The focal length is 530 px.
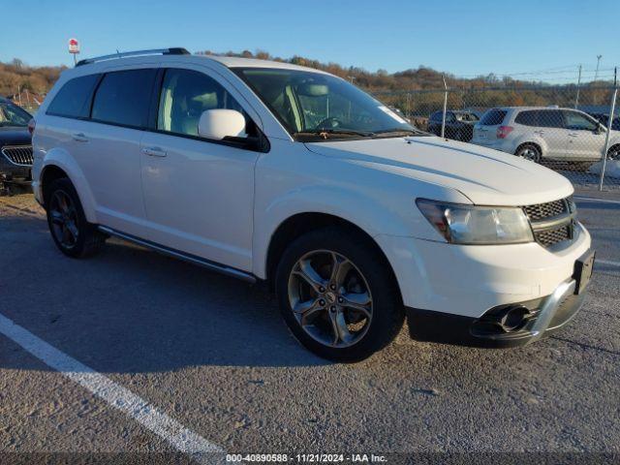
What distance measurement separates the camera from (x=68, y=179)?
5160 mm

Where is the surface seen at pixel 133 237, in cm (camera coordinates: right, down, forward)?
(-151, 5, 452)

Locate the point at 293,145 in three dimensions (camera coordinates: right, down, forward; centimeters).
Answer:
(-11, -54, 329)

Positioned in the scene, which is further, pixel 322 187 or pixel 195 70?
pixel 195 70

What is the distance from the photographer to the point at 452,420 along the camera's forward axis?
2.69 m

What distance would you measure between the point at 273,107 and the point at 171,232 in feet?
4.20

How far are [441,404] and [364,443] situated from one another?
1.84 feet

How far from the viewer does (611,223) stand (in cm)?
716

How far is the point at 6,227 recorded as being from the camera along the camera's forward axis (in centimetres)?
682

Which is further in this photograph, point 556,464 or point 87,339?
point 87,339

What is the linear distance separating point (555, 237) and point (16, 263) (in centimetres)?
483

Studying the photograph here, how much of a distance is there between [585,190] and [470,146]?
25.1 ft

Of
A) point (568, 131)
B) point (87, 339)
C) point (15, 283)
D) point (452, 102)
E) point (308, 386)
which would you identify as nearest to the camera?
point (308, 386)

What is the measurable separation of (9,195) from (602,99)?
24.7 m

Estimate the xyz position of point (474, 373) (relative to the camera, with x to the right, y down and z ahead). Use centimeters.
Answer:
(98, 84, 315)

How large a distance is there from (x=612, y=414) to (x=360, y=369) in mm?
1341

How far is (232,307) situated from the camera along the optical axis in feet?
13.4

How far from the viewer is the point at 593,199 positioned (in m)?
9.21

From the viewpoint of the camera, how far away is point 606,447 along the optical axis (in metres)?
2.49

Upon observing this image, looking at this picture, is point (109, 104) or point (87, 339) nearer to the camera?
point (87, 339)

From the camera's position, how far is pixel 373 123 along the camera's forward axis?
3988 millimetres

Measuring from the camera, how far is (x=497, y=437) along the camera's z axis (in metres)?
2.56

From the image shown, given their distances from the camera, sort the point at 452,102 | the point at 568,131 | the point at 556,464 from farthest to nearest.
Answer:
the point at 452,102
the point at 568,131
the point at 556,464
